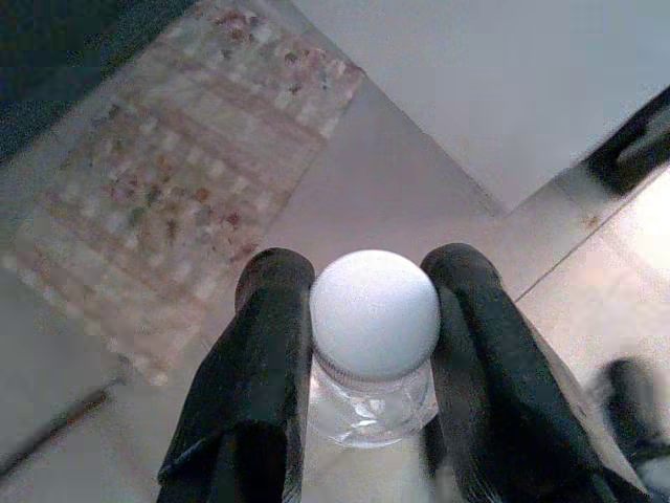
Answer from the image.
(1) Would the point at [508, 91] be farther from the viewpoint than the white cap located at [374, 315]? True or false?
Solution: True
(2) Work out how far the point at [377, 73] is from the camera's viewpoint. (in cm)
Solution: 66.2 centimeters
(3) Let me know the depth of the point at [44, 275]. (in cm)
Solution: 70.7 centimeters
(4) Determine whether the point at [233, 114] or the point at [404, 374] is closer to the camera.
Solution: The point at [404, 374]
